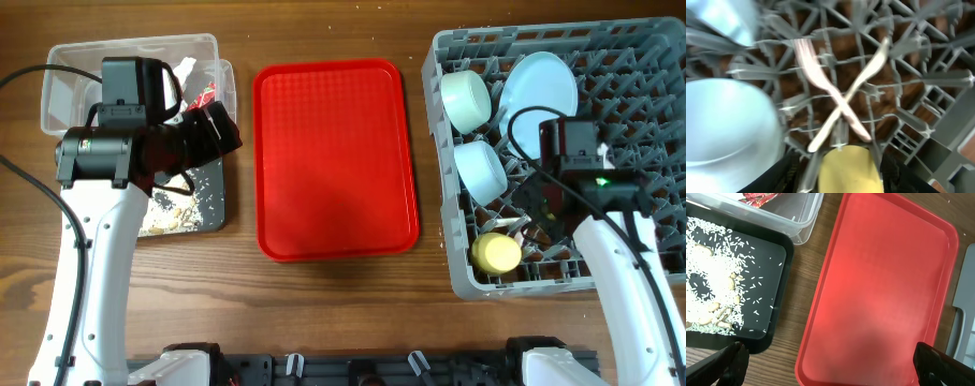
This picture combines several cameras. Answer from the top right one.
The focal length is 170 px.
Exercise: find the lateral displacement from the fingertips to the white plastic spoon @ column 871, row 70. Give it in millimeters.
About 36mm right.
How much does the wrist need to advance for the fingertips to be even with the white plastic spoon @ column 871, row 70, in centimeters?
12.7cm in the pointing direction.
